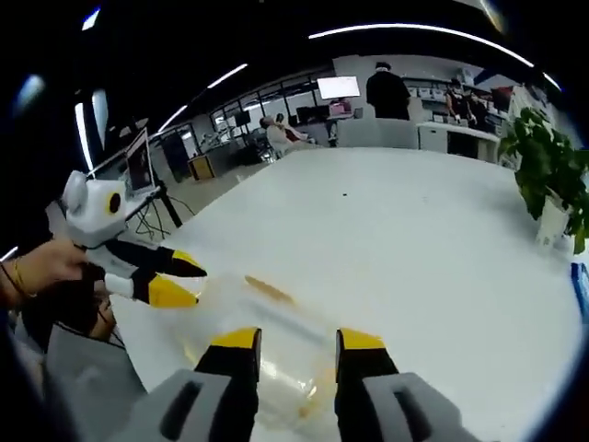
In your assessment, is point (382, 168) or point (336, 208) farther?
point (382, 168)

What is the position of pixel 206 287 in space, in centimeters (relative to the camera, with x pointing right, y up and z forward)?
(-16.5, -10.0, 32.3)

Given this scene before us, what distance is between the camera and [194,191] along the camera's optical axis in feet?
11.495

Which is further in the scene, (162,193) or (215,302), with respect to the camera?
(162,193)

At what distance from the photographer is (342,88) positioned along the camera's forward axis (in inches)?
85.48

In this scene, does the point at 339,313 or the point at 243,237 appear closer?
the point at 339,313

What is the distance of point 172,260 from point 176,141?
5523 mm

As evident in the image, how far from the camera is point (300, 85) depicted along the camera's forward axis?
3.688 m

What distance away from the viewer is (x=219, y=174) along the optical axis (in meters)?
3.878

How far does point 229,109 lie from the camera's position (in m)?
4.429

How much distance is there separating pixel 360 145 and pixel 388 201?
64.2 cm

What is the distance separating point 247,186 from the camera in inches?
28.18

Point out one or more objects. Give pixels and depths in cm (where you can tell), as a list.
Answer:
- yellow latch [270,289]: 29.0 cm
- potted plant [553,174]
- clear container [266,355]
- white table [414,238]: 29.6 cm

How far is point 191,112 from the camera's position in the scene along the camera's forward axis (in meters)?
4.087

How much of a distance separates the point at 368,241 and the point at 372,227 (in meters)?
0.042

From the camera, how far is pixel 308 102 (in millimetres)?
3868

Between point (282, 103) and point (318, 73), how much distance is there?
1.234 metres

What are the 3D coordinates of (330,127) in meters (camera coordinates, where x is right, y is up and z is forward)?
(0.694, 2.094, 3.378)
